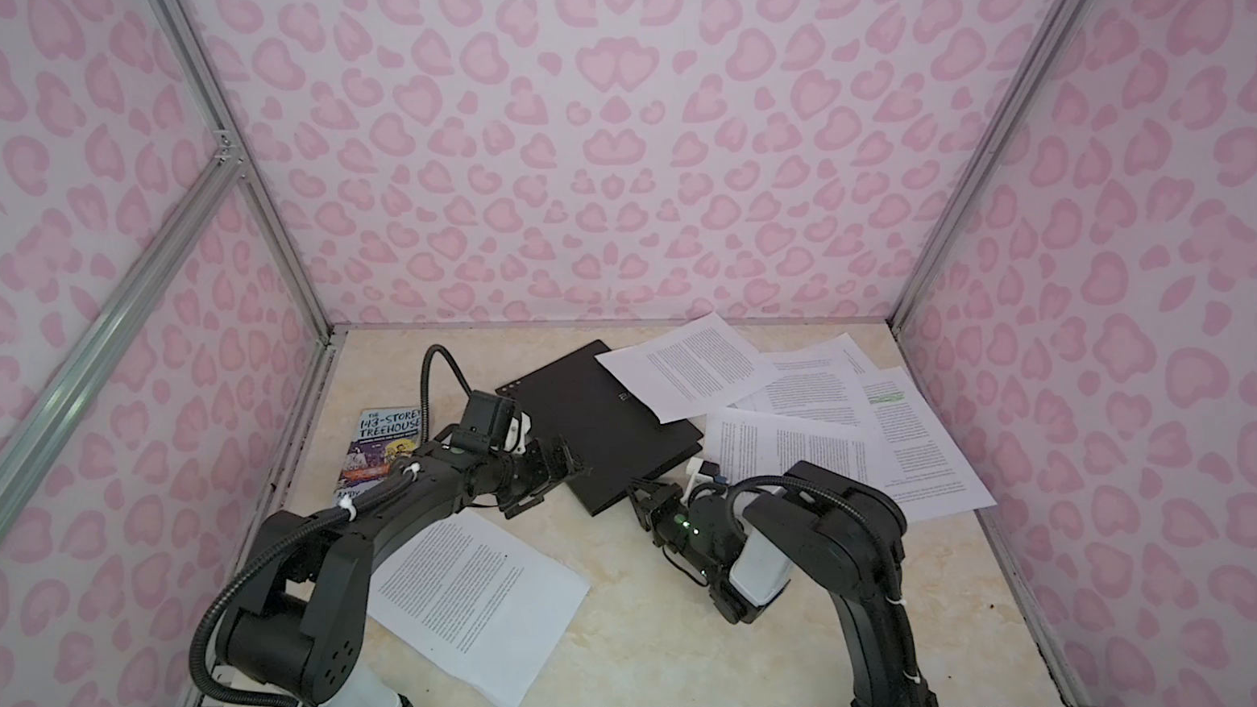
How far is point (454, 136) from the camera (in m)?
0.967
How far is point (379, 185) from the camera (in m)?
1.028
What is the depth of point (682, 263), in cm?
116.1
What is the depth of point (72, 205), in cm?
67.6
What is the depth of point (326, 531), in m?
0.492
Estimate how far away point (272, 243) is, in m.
1.072
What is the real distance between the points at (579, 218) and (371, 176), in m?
0.362
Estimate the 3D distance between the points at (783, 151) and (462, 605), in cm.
87.2
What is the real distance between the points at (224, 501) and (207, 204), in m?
0.452
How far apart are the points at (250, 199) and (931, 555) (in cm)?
122.5
